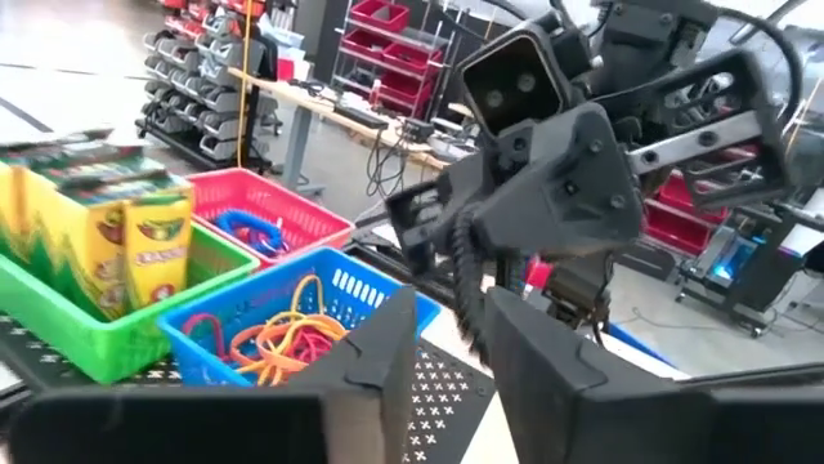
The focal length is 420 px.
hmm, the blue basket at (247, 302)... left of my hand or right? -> My answer: left.
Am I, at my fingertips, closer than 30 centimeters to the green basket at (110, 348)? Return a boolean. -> true
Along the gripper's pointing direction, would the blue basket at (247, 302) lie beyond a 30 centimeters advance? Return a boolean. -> false
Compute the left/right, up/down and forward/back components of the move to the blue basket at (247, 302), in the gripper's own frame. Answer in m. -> Go 0.122 meters left, 0.081 meters down and 0.149 meters forward.
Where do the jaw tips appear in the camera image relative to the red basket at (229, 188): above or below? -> The jaw tips appear below the red basket at (229, 188) in the camera image.
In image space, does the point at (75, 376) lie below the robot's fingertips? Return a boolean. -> True.
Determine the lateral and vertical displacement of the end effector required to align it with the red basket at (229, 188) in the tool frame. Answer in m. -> The sideways and vertical offset from the gripper's axis to the red basket at (229, 188) is 0.202 meters left and 0.045 meters down.
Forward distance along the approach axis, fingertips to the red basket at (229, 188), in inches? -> The red basket at (229, 188): 12.6 inches.
